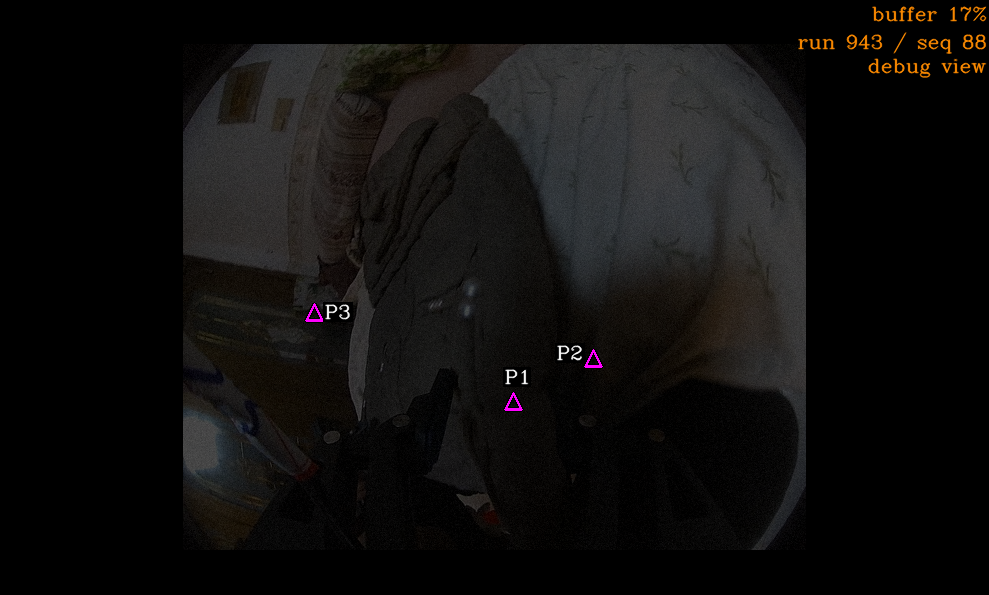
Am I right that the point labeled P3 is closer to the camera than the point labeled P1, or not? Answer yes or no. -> no
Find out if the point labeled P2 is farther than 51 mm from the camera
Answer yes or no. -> yes
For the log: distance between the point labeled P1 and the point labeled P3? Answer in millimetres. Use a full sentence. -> The distance from the point labeled P1 to the point labeled P3 is 1605 mm.
